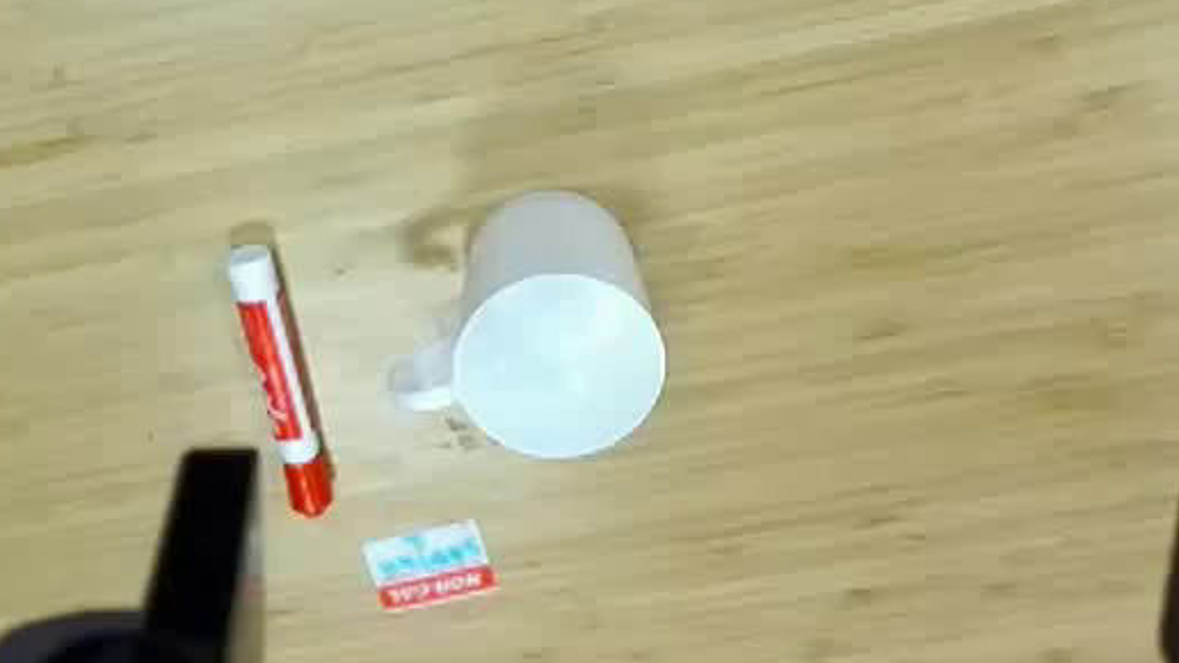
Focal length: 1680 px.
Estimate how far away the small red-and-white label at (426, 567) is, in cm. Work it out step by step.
Physical size ~ 5.2 cm
Edge pixels: (372, 579), (488, 555)
Apparent size = sqrt((488 - 372)**2 + (579 - 555)**2) = 118 px
Depth = focal length * physical size / apparent size = 1680 * 5.2 / 118 = 74.0 cm
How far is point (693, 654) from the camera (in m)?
0.75
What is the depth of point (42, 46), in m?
0.62
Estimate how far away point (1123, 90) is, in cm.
60.6
